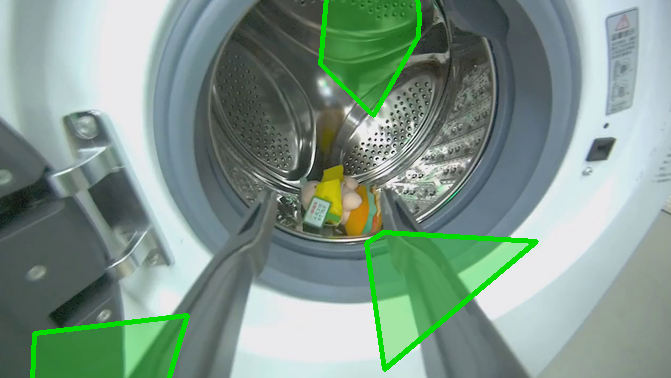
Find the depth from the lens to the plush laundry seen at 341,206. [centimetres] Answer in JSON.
{"estimate_cm": 46.4}
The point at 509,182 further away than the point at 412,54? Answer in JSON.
{"estimate": false}
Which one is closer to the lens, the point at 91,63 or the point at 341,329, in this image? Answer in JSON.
{"estimate": "point at 91,63"}
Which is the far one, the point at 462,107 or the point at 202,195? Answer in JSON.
{"estimate": "point at 462,107"}
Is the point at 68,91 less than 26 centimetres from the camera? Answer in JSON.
{"estimate": true}
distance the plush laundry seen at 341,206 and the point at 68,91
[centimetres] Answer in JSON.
{"estimate_cm": 37.0}
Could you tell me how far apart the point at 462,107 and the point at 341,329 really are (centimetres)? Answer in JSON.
{"estimate_cm": 44.3}
